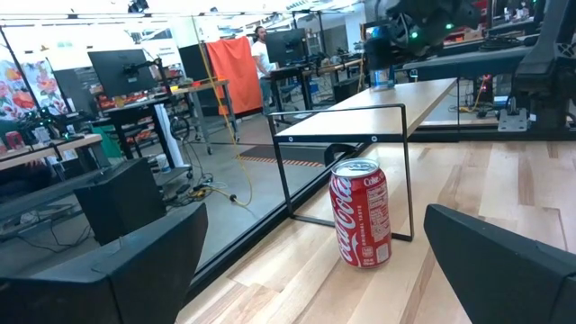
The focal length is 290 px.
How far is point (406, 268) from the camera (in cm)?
33.6
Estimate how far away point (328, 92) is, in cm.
500.1
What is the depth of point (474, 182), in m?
0.48
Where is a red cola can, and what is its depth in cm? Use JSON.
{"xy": [362, 214], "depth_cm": 31.7}
